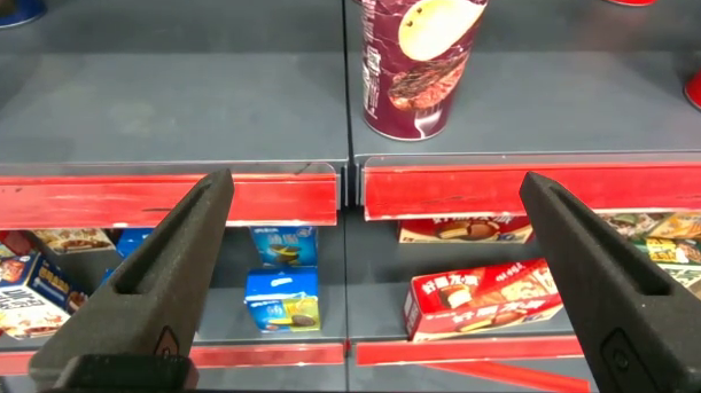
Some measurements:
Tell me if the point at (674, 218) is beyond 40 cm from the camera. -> Yep
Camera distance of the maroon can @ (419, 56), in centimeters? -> Around 21.8 cm
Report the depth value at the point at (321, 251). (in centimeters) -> Around 66.8 cm
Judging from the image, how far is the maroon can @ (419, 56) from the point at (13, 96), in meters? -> Around 0.342 m
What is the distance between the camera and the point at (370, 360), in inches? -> Around 23.6 in
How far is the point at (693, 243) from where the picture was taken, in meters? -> Around 0.529 m
